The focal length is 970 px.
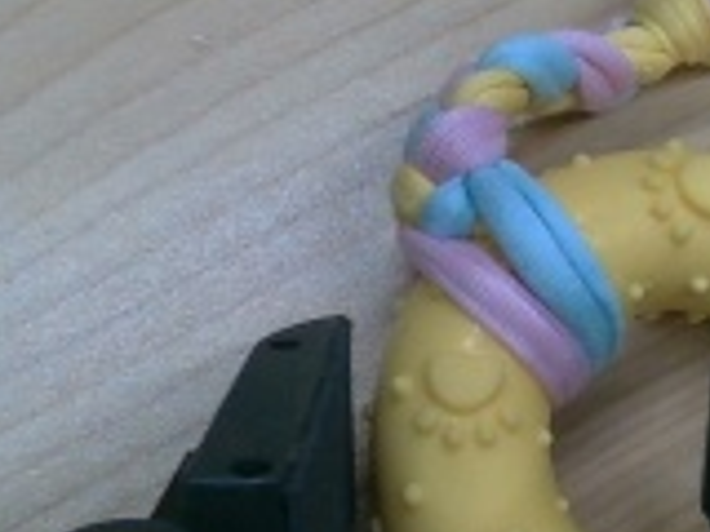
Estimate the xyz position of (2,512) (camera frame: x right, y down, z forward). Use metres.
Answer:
(-0.040, 0.028, 0.111)

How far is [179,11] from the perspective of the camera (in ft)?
0.440

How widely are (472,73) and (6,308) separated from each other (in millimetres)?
62

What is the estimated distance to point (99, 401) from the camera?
0.378 feet

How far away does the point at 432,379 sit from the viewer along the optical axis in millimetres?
93

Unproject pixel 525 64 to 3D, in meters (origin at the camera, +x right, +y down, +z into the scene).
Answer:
(0.019, -0.022, 0.107)

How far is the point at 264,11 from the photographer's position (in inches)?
5.28

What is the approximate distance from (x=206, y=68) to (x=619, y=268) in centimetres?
6.3

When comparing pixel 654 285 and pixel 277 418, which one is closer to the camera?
pixel 277 418

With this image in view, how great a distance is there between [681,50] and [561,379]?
0.048 m

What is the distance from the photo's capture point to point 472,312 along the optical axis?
0.095 m

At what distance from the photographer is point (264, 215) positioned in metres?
0.123

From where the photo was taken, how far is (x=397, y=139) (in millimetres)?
127

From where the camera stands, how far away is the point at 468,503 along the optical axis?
0.293 feet

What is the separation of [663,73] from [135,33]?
0.226ft

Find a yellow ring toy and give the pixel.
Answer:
[654,476]

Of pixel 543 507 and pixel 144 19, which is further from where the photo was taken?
pixel 144 19

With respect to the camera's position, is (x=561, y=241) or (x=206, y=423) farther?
(x=206, y=423)
